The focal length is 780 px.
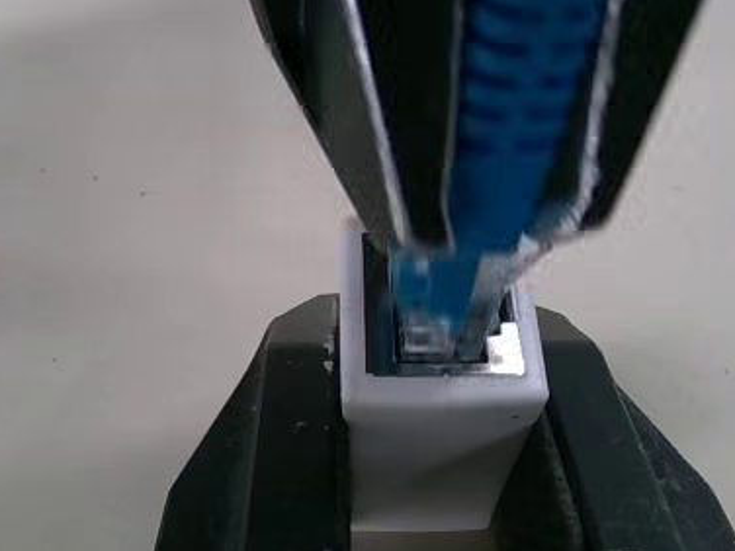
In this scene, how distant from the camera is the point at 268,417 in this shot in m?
0.068

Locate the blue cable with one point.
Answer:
(530, 47)

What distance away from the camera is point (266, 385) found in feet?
0.234

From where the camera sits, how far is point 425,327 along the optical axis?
6.7 cm

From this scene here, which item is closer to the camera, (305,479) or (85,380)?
(305,479)

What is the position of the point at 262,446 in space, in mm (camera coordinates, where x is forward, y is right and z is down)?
(66, -9, 15)

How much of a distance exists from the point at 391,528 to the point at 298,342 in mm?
26

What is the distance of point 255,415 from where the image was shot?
69 mm

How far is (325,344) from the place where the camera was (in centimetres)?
7.7

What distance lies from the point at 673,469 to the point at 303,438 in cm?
3.2

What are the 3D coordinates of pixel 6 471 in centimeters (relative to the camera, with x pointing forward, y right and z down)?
(9.8, -4.7, 2.5)

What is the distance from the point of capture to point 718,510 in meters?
0.066

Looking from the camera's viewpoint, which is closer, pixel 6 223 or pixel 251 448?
pixel 251 448

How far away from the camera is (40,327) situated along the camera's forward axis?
10.9 centimetres

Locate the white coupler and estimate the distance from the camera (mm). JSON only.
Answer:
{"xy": [438, 446], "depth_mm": 74}

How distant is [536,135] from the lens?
0.054 m

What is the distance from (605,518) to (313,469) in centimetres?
2.3

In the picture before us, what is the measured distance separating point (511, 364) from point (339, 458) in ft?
0.059
